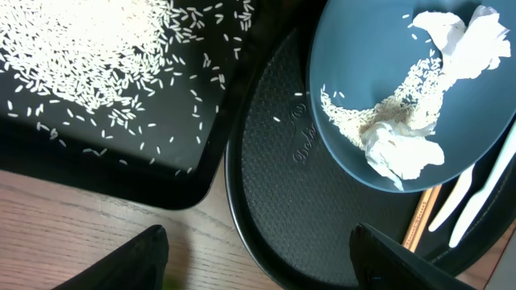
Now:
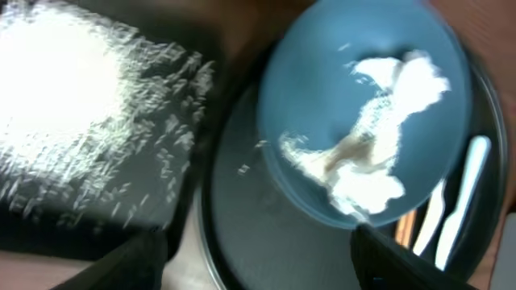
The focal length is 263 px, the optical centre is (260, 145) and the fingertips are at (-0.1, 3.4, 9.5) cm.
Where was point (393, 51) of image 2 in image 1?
[456, 6]
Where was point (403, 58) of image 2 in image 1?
[471, 14]
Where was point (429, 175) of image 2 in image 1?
[470, 147]
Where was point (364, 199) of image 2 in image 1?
[399, 164]
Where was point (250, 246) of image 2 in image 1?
[274, 198]
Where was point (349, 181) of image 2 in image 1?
[387, 143]
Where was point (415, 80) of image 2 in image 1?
[477, 40]
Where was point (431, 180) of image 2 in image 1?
[473, 151]
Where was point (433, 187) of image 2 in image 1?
[474, 159]
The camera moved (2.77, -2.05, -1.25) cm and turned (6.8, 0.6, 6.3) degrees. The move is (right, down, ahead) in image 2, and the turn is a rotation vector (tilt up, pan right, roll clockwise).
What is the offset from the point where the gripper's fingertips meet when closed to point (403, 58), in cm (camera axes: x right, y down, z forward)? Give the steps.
In image 1: (471, 14)
Lens distortion: small
Corrected for the turn = (471, 14) rotated by (-6.8, -0.6, -6.3) degrees = (442, 31)
Disparity in x = 442 - 403 = 39 px
Pixels from centre = 442 - 260 = 182 px
Depth = (focal length * move right - pixels from centre * move ahead) / disparity = (263 * 2.77 - 182 * (-1.25)) / 39 = (728.51 - (-227.5)) / 39 = 956.01 / 39 = 24.5 cm
Right of the camera ~ 13.5 cm
Down from the camera ~ -8.2 cm
From the fingertips = (right, down, depth) - fingertips = (13.5, -8.2, 24.5) - (-0.1, 3.4, 9.5) = (13.6, -11.6, 15.0) cm
Would the fingertips close on that exact spot? no
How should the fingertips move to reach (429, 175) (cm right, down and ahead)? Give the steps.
In image 1: (470, 147)
Lens distortion: small
Corrected for the turn = (470, 147) rotated by (-6.8, -0.6, -6.3) degrees = (467, 155)
Disparity in x = 467 - 429 = 38 px
Pixels from centre = 467 - 260 = 207 px
Depth = (focal length * move right - pixels from centre * move ahead) / disparity = (263 * 2.77 - 207 * (-1.25)) / 38 = (728.51 - (-258.75)) / 38 = 987.26 / 38 = 26.0 cm
Right of the camera ~ 16.9 cm
Down from the camera ~ 3.0 cm
From the fingertips = (right, down, depth) - fingertips = (16.9, 3.0, 26.0) - (-0.1, 3.4, 9.5) = (17.0, -0.4, 16.5) cm
Would the fingertips close on that exact spot? no
